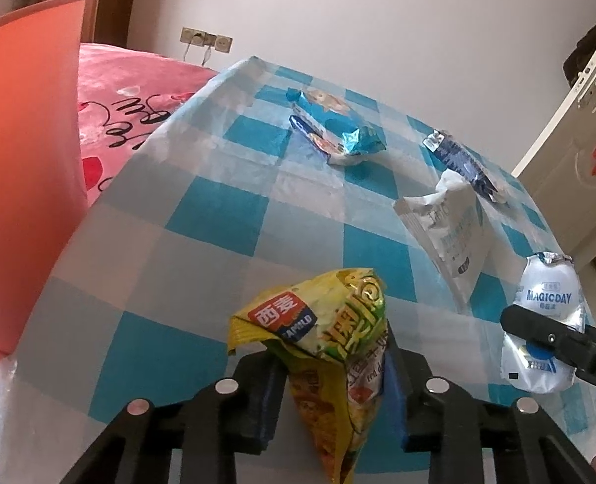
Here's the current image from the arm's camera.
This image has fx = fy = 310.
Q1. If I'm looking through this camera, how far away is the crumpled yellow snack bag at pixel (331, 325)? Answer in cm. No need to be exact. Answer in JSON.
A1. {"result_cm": 9}

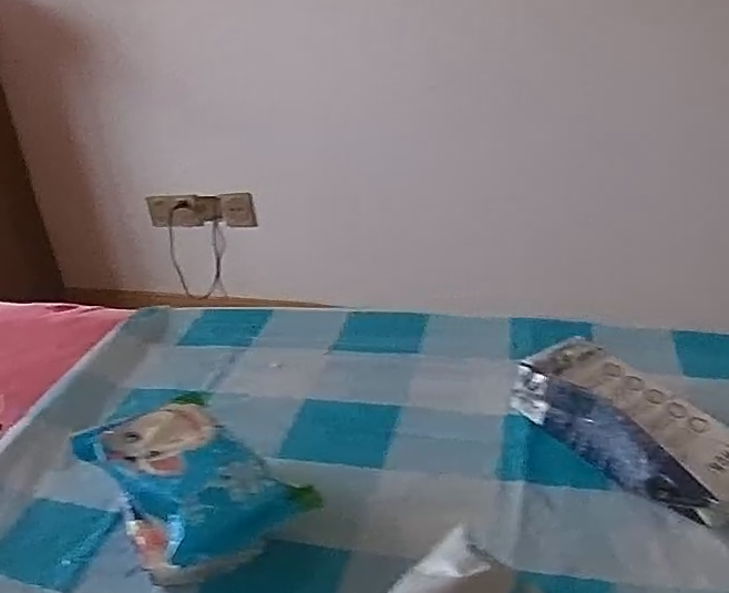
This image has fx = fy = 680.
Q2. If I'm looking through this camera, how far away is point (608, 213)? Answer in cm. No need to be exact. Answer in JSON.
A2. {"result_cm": 137}

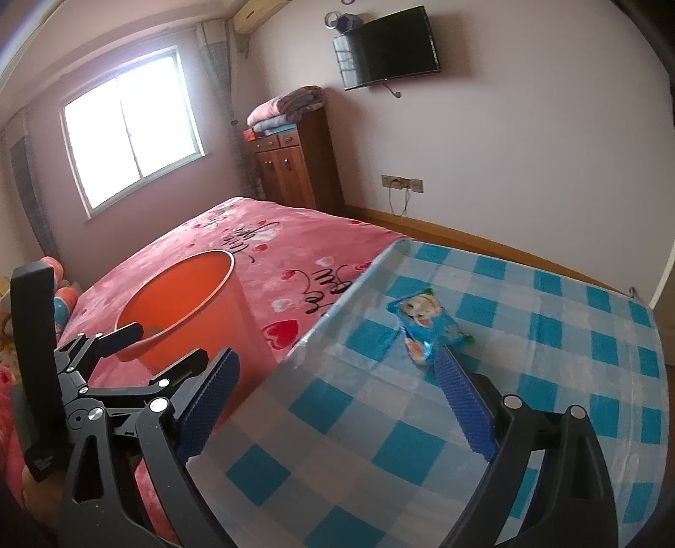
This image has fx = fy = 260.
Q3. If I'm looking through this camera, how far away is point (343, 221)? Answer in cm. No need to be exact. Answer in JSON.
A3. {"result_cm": 90}

